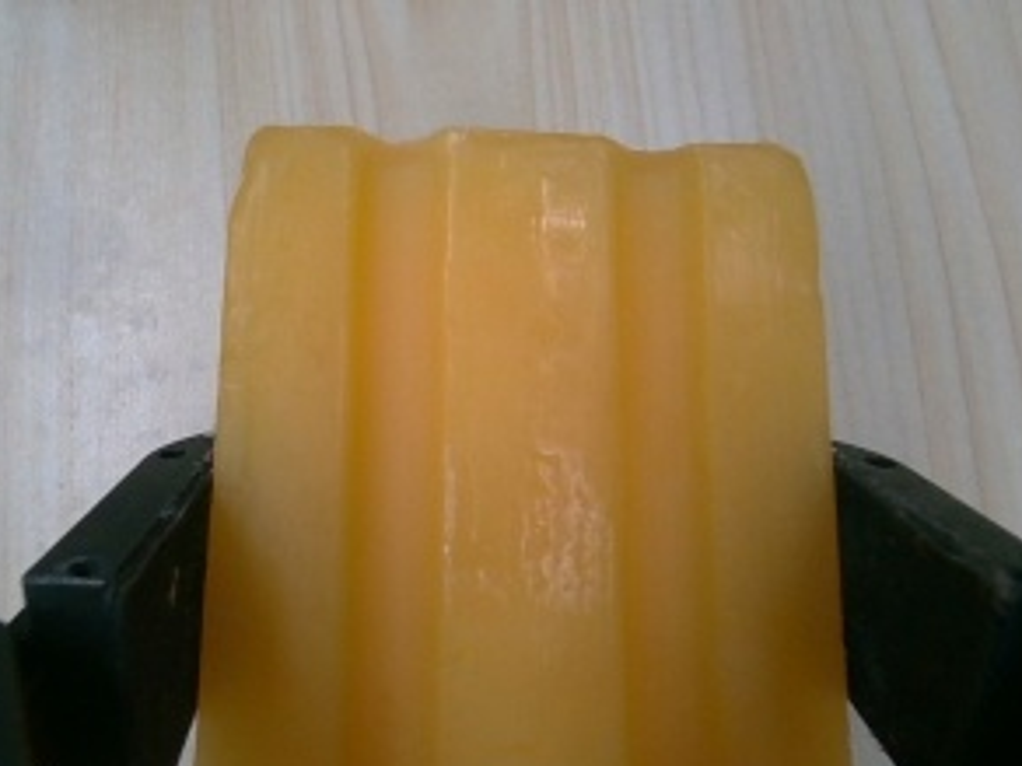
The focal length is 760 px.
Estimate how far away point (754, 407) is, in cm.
8.1
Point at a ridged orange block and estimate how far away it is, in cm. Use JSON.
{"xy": [523, 585], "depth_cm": 7.6}
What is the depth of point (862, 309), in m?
0.180
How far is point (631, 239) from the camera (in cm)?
8.5
